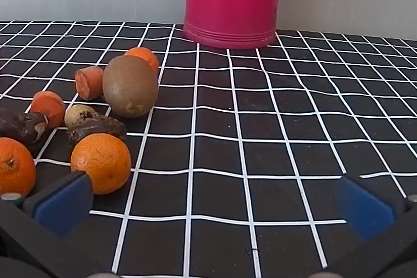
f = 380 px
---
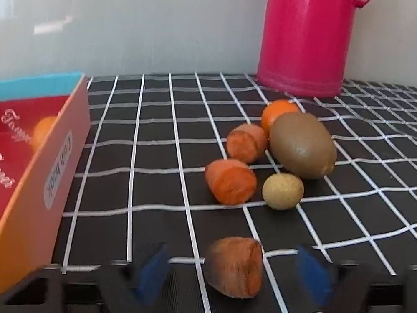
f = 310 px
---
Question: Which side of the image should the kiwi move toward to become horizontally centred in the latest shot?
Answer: left

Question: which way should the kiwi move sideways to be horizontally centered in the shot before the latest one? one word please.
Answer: right

